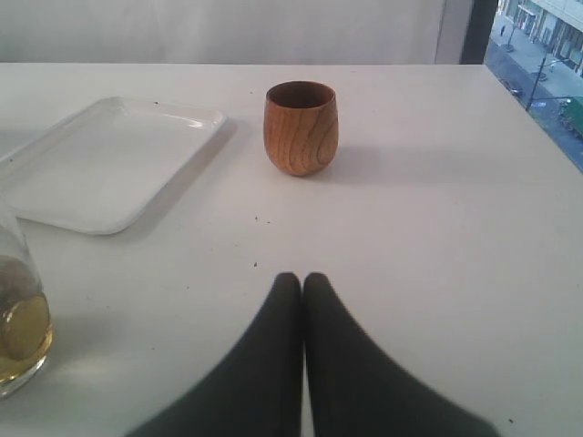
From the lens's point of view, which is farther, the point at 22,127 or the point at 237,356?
the point at 22,127

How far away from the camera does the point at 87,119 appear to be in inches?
21.64

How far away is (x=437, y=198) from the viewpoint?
42.6 cm

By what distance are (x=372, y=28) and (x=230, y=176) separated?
40.0 centimetres

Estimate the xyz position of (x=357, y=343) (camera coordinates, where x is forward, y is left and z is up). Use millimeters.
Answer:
(82, -12, -26)

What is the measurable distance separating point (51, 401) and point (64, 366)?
0.02 metres

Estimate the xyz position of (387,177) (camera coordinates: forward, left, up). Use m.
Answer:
(0.456, -0.098, 0.021)

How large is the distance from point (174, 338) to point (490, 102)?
515mm

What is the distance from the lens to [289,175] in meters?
0.46

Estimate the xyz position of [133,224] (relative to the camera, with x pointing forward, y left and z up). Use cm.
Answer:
(39.3, 13.7, -2.2)

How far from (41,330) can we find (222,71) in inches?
19.93

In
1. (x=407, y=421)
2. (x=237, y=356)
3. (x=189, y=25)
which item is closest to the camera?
(x=407, y=421)

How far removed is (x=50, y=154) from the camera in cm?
48.5

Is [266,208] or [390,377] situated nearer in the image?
[390,377]

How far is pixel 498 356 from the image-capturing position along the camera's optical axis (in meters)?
0.29

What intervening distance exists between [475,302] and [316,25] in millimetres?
526

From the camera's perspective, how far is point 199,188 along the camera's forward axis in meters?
0.44

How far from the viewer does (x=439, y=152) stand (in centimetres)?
49.8

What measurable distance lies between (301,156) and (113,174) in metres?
0.19

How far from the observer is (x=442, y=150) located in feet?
1.65

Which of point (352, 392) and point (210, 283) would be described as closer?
point (352, 392)

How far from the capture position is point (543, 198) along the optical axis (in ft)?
1.41

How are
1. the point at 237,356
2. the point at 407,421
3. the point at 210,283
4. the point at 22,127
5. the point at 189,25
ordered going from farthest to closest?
the point at 189,25 > the point at 22,127 > the point at 210,283 > the point at 237,356 > the point at 407,421
